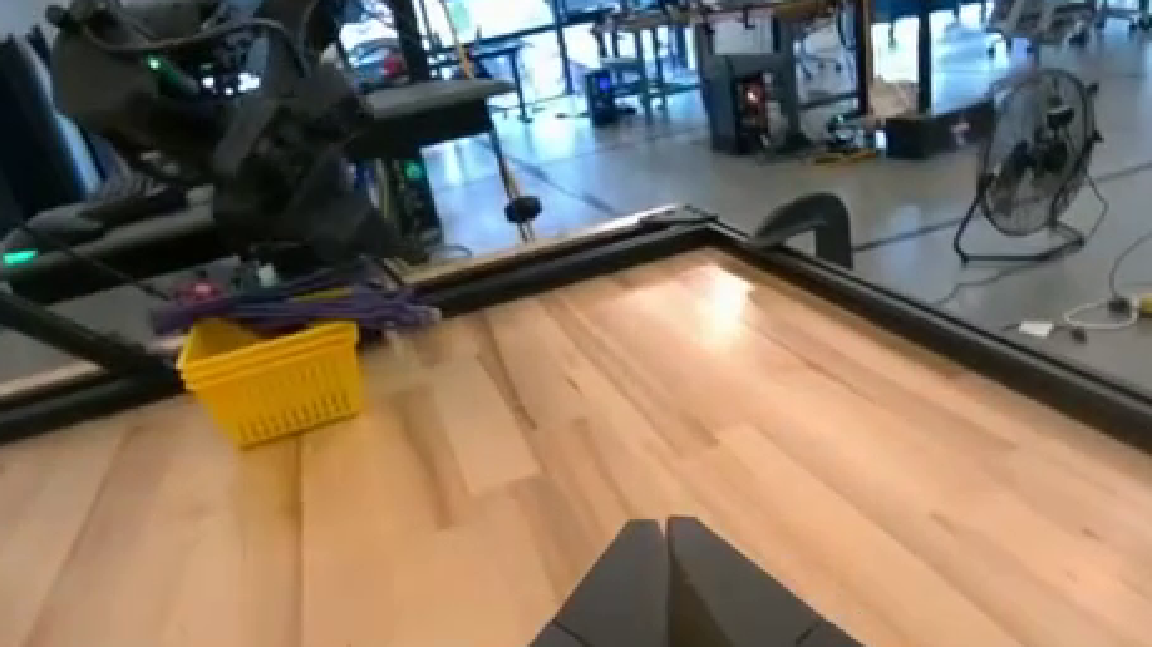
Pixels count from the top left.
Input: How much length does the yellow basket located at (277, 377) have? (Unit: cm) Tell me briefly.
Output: Probably 11.1 centimeters.
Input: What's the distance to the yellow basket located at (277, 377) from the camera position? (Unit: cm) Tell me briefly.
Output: 53.6 centimeters or so.
